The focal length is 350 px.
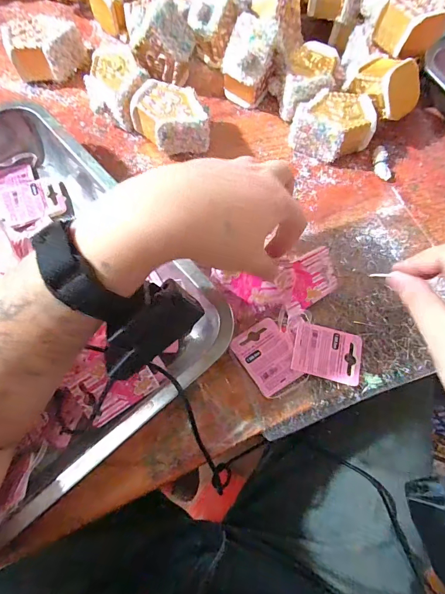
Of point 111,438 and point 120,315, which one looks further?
point 111,438

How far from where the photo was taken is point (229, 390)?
307 millimetres

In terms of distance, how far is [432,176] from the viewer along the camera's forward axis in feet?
1.31

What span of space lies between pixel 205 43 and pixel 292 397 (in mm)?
420

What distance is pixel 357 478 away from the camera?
1.229ft

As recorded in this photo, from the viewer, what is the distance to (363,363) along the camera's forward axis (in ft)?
1.01

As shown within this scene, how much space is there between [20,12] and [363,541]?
786mm

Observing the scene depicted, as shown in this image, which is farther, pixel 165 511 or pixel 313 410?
pixel 165 511

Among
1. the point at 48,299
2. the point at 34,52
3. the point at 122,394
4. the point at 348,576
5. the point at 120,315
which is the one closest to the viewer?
the point at 48,299

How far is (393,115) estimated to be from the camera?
0.37 m

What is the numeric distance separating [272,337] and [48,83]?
16.46 inches

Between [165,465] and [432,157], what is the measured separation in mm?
436

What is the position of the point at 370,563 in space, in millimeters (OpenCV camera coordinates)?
(148, 265, 347)

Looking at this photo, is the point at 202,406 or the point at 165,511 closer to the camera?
the point at 202,406

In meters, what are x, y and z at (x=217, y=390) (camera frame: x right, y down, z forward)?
(-0.004, 0.082, 0.307)

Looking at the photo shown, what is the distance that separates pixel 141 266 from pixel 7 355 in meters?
0.09

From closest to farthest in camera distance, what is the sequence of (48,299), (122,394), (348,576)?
(48,299)
(122,394)
(348,576)

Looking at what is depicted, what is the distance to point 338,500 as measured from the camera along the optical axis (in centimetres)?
37.4

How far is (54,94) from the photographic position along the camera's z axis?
431mm

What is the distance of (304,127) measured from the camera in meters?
0.37

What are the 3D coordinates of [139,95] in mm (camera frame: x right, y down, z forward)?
(-89, -214, 370)

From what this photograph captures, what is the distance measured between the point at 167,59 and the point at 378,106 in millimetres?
242

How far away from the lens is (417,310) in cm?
24.1
